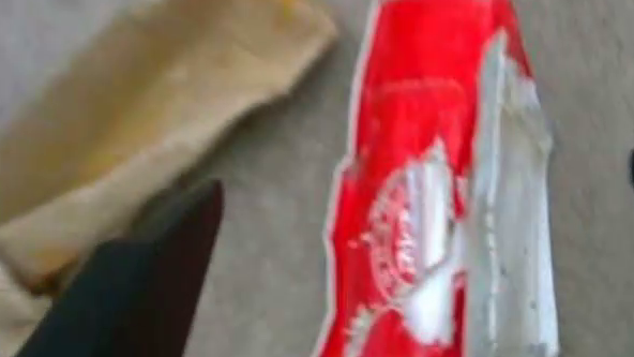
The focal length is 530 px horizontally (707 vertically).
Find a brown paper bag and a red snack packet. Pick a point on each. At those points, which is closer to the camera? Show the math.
Brown paper bag: at (119, 108), depth ≈ 22.1 cm
Red snack packet: at (419, 247), depth ≈ 17.7 cm
Compare the depths: 17.7 < 22.1
Answer: red snack packet
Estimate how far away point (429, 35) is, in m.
0.21
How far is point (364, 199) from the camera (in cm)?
20.2
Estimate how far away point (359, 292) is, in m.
0.19
